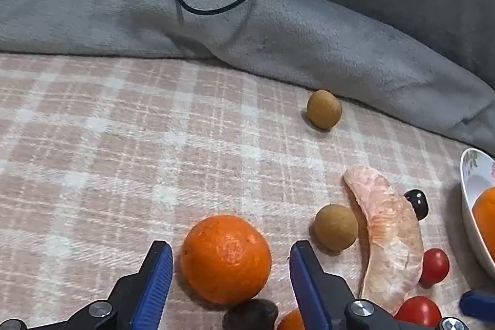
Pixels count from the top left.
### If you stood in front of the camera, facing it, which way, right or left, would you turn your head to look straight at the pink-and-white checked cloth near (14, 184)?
right

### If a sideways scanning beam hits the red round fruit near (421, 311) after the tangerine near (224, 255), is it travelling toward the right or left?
right

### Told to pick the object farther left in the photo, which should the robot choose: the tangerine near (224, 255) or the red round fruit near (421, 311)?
the tangerine

